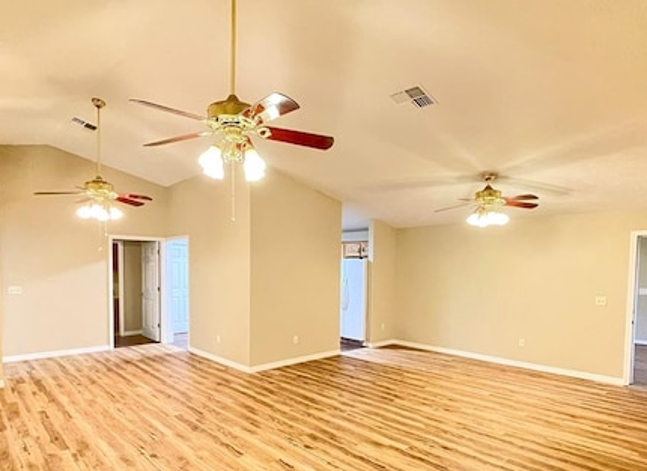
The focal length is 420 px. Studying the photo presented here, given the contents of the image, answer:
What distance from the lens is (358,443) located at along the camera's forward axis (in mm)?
3591

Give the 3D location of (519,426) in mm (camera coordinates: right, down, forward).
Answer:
(1968, 1939, 4085)

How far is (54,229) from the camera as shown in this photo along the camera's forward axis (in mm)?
6850

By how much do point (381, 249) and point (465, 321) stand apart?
2.08 m

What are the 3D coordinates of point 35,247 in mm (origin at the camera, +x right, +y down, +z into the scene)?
(-4742, 225, 6645)

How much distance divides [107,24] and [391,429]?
4.23 metres

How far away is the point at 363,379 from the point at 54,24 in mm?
5049

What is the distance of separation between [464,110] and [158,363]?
18.2 ft

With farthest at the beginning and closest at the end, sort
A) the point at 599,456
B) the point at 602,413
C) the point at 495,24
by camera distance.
1. the point at 602,413
2. the point at 599,456
3. the point at 495,24

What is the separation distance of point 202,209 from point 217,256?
3.10ft

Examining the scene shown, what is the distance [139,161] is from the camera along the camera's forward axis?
703 centimetres

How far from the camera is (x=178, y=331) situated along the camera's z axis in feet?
30.4

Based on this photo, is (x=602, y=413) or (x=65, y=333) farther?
(x=65, y=333)

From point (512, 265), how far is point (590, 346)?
5.30ft

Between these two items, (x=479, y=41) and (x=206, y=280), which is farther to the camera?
(x=206, y=280)

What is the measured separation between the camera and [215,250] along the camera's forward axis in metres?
6.70

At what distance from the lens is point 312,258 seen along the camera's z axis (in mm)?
6821

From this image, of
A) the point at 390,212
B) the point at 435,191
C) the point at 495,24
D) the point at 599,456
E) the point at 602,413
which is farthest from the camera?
the point at 390,212

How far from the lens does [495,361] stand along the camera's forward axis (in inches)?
272

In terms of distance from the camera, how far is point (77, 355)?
674 centimetres

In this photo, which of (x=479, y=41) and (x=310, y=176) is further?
(x=310, y=176)

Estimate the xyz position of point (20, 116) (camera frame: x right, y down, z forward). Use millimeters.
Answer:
(-3776, -1447, 5187)

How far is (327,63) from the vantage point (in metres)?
3.57
